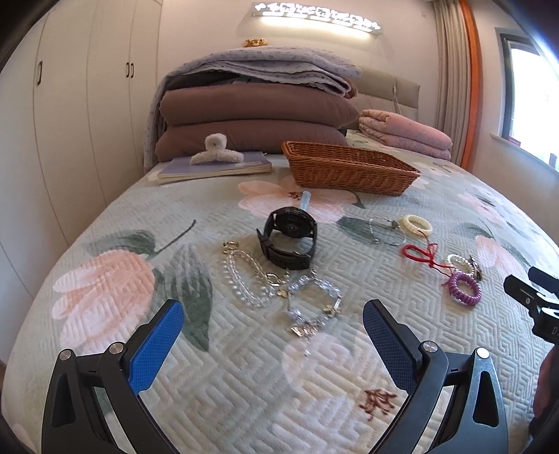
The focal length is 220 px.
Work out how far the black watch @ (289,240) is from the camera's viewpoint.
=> 258 millimetres.
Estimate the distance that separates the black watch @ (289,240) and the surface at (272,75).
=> 624 millimetres.
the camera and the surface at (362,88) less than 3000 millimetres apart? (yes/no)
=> Yes.
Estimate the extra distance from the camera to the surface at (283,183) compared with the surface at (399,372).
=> 357 millimetres.
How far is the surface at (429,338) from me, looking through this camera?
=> 142 millimetres.
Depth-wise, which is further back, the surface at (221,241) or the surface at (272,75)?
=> The surface at (272,75).
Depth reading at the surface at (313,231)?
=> 238 millimetres.
